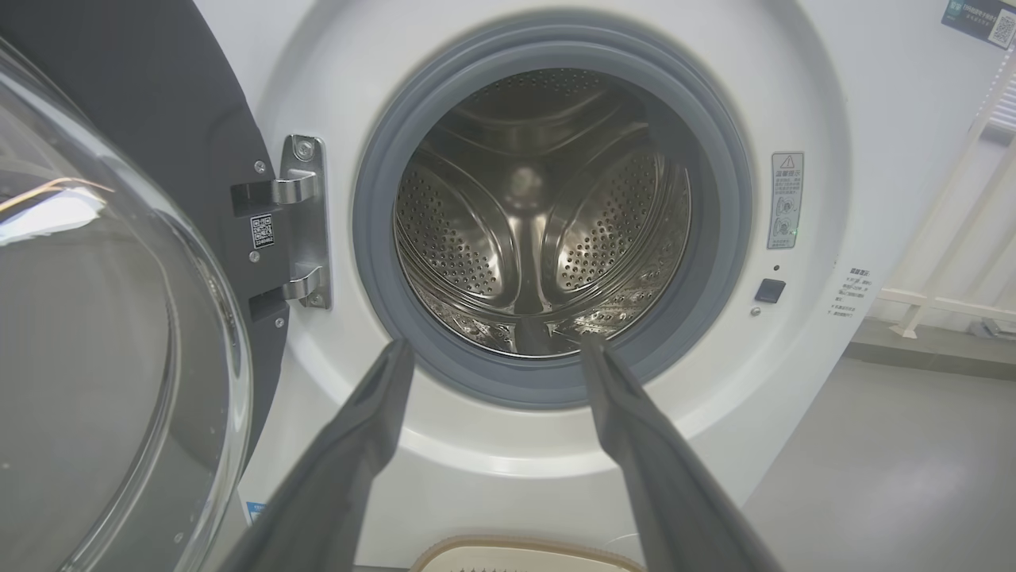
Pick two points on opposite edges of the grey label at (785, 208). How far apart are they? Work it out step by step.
Real size ~ 7.9 cm
Endpoints: (783, 247), (788, 152)
Size in pixels = sqrt((788 - 783)**2 + (247 - 152)**2) = 95 px
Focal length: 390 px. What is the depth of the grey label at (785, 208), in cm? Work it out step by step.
Depth = focal length * real size / size in pixels = 390 * 7.9 / 95 = 32.4 cm
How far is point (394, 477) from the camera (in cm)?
41.1
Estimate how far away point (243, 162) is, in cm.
22.1
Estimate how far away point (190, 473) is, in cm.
18.4
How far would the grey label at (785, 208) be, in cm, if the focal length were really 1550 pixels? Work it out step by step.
Depth = focal length * real size / size in pixels = 1550 * 7.9 / 95 = 128.9 cm
